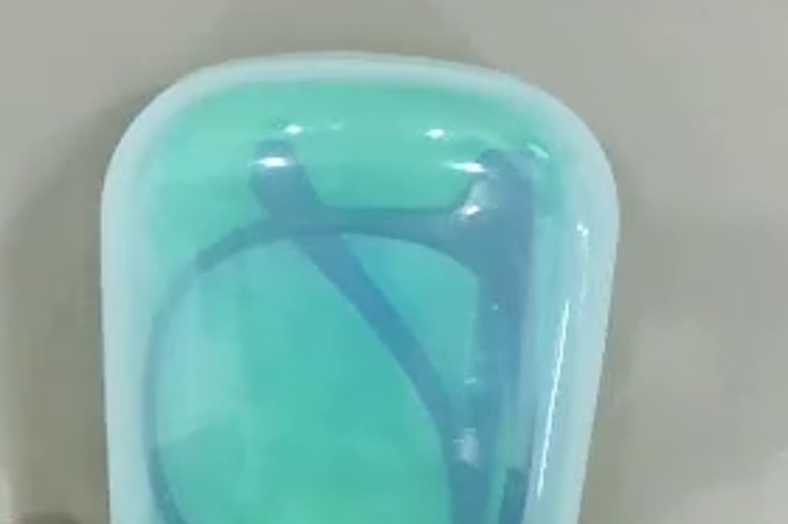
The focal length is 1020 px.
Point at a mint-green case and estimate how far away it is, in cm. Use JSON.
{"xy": [358, 246], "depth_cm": 11.7}
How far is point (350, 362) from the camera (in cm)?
11.9
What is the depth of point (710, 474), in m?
0.16
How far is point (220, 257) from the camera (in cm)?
11.7
